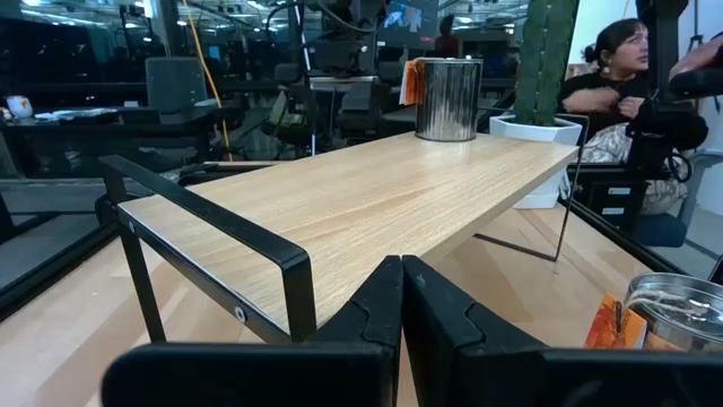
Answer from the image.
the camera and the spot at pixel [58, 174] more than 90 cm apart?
Yes.
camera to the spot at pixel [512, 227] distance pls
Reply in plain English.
It's about 56 cm away.
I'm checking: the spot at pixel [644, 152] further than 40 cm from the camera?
Yes.
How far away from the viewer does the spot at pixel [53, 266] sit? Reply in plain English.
42 cm from the camera.
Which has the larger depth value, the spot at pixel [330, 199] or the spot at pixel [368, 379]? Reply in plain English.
The spot at pixel [330, 199] is farther.
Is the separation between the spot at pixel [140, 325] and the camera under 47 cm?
Yes.
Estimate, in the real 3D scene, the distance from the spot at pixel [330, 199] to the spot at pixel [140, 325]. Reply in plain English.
Roughly 24 cm.
